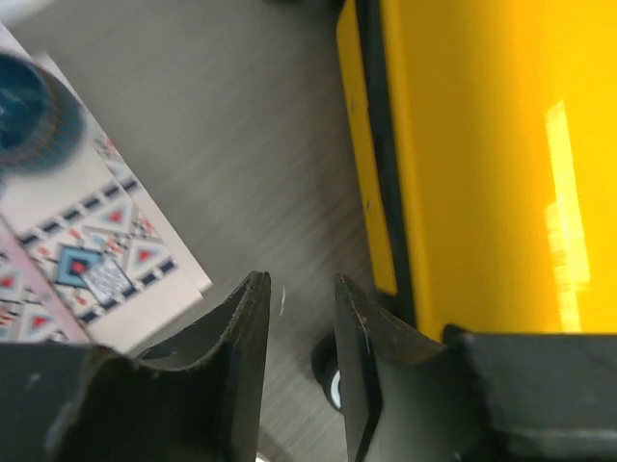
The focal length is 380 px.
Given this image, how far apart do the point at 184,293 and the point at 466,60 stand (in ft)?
0.880

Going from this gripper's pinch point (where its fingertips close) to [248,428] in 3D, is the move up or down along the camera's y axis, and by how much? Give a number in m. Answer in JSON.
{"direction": "down", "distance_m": 0.027}

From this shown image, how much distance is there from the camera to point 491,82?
160mm

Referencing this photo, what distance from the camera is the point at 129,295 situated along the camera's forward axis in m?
0.314

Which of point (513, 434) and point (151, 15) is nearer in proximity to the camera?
point (513, 434)

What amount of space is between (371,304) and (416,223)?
13.1 centimetres

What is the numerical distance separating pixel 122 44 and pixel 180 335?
1.086 feet

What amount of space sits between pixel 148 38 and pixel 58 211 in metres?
0.168

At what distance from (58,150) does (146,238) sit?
9.2cm

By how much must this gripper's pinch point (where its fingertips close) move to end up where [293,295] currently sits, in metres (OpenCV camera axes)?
(-0.011, 0.038, 0.194)

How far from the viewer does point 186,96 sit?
33.2cm

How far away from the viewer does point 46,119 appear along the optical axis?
0.831 ft

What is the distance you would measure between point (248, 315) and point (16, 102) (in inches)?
11.34

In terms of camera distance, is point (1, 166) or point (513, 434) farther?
point (1, 166)

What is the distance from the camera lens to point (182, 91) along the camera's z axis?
0.332m

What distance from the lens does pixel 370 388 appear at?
0.199ft

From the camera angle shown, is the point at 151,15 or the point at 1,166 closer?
the point at 1,166

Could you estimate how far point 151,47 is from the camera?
0.328 m

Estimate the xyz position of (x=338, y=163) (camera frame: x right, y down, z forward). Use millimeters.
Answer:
(28, -66, 359)

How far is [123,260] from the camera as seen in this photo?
31.4 cm

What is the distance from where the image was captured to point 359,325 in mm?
90

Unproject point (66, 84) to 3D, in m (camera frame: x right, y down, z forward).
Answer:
(-0.203, -0.124, 0.312)

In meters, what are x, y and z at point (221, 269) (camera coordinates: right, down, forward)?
(-0.077, 0.032, 0.331)

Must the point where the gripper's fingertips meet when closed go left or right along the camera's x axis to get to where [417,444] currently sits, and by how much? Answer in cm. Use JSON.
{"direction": "right", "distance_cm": 1.7}

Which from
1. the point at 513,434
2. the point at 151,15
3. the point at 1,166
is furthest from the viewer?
the point at 151,15

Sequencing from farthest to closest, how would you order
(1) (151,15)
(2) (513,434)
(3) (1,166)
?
1. (1) (151,15)
2. (3) (1,166)
3. (2) (513,434)

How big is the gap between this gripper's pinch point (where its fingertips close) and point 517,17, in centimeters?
13.8
